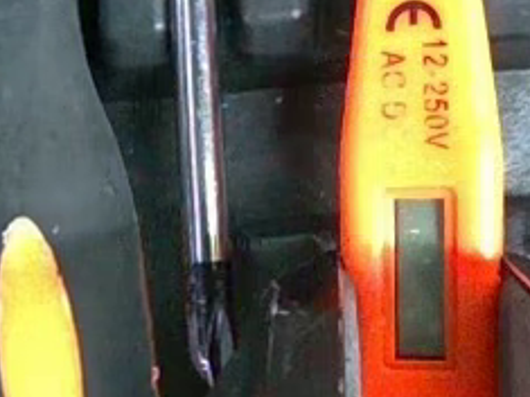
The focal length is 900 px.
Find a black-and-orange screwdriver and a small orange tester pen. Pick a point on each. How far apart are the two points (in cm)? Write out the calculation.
Black-and-orange screwdriver: pixel (46, 373), depth ≈ 9.3 cm
Small orange tester pen: pixel (404, 258), depth ≈ 9.2 cm
Difference across the image ≈ 3.9 cm
Depth difference = 9.3 − 9.2 = 0.1 cm
Distance = √(difference across the image² + depth difference²) = √(3.9² + 0.1²) = 3.9 cm
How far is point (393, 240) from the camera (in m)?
0.09
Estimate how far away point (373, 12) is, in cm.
9.3
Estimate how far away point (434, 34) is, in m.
0.09
